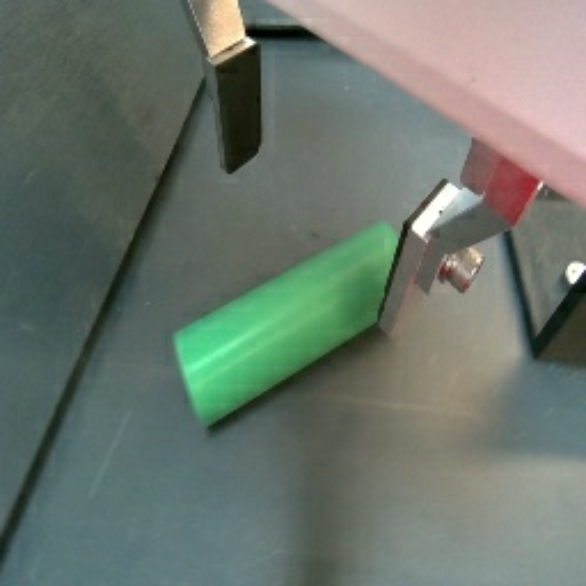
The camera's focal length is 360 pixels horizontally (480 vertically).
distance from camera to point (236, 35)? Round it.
15 cm
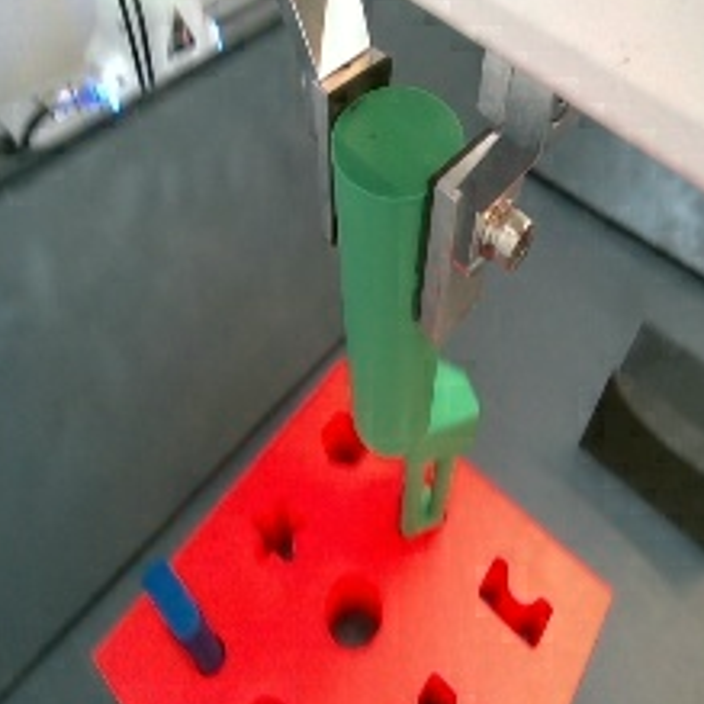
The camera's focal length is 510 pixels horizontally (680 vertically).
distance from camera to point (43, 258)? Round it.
35 cm
